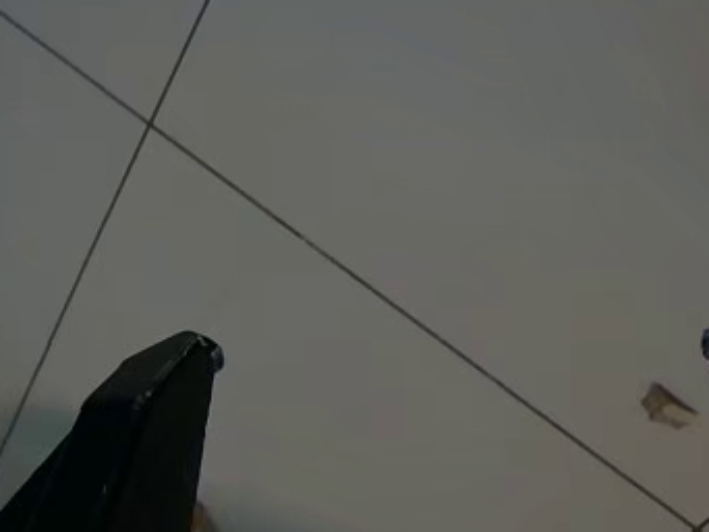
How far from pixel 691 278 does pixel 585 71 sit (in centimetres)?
17.8

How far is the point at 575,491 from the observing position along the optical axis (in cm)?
72.8

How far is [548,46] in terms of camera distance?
0.59m

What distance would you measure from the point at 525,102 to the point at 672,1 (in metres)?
0.12

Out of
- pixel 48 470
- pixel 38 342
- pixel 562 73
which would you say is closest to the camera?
pixel 48 470

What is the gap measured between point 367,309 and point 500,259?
0.421 feet

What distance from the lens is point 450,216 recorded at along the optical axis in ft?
2.17

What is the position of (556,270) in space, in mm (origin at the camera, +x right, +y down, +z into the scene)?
(158, 4, 653)

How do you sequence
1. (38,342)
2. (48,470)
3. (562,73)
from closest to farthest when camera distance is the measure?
(48,470) → (562,73) → (38,342)

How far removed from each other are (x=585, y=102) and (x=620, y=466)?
1.034ft

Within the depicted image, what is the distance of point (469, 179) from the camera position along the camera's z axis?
64.4 cm

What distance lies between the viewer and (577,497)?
73.0cm

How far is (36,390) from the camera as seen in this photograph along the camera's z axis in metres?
0.87

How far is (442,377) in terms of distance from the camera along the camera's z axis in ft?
2.39

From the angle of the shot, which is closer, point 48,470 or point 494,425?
point 48,470

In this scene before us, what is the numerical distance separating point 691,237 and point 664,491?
22.9 cm

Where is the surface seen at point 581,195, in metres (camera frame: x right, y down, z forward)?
(0.170, -0.052, 0.623)

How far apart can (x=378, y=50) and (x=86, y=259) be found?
35.5 centimetres

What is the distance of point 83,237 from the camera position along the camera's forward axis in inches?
31.43

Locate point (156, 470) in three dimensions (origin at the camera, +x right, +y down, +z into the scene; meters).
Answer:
(-0.020, 0.020, 0.085)

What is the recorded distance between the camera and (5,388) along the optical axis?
88.0 cm

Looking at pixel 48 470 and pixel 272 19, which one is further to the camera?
pixel 272 19
